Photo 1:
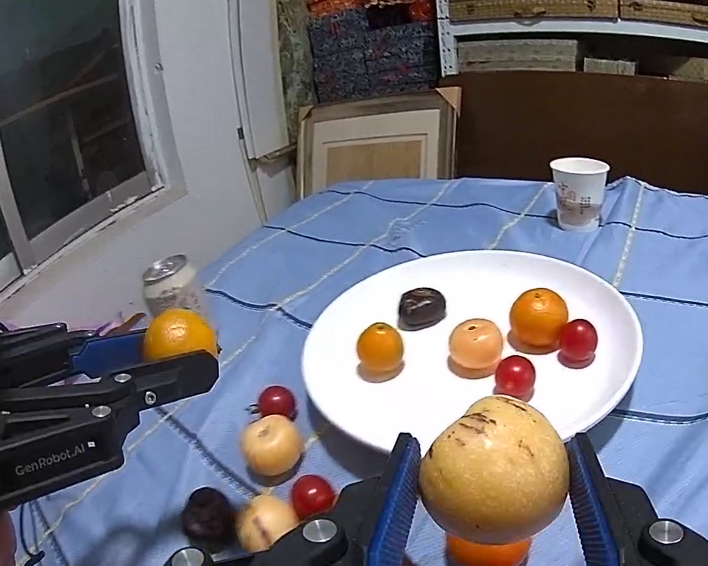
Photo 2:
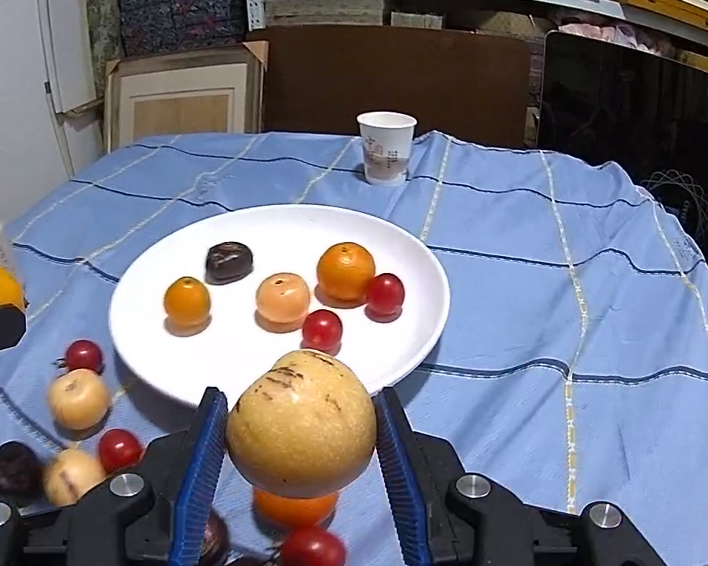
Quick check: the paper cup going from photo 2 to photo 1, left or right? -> Right.
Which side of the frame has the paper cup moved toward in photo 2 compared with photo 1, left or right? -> Left.
